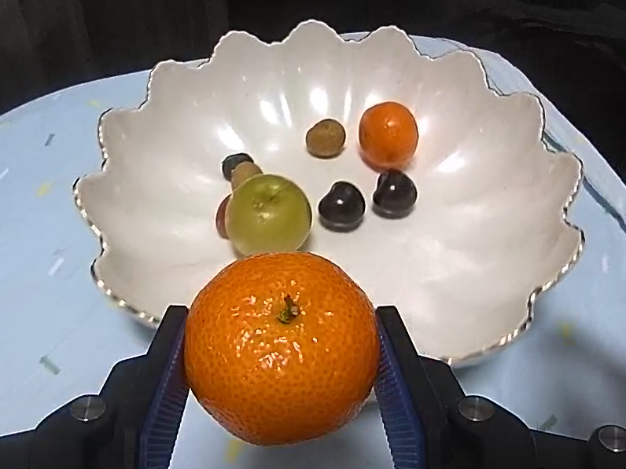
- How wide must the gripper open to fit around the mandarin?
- That'd be about 43 mm.
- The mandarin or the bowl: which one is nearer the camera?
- It's the mandarin.
